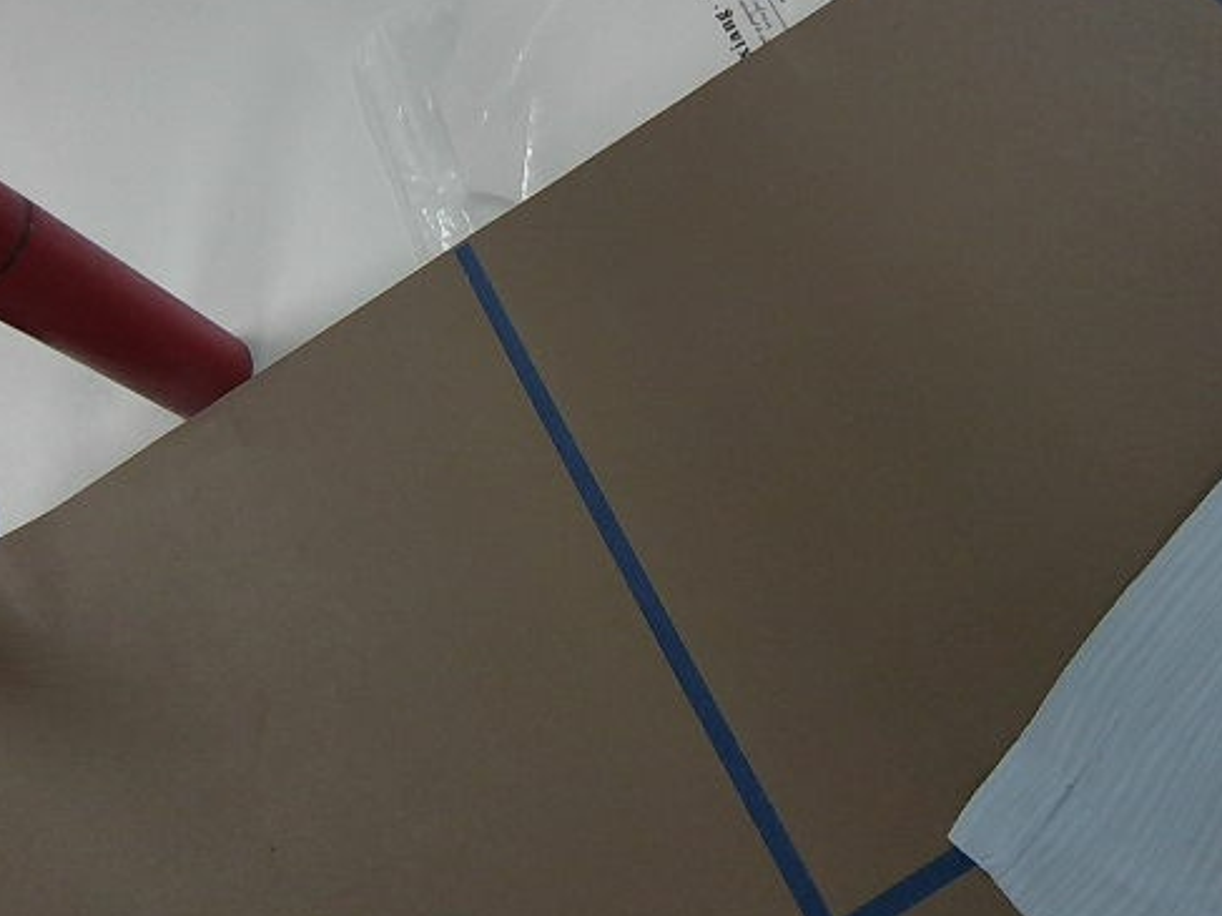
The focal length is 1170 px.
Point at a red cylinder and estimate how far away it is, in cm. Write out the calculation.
Position in the image: (23, 267)
Edges: (47, 342), (97, 246)
Span in pixels = sqrt((97 - 47)^2 + (342 - 246)^2) = 108 px
Physical span: about 6.1 cm
Distance from the camera = focal length * physical span / span in pixels = 1170 * 6.1 / 108 = 66.1 cm
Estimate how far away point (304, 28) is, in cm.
90.7
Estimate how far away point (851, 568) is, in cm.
52.2
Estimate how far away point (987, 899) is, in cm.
45.6
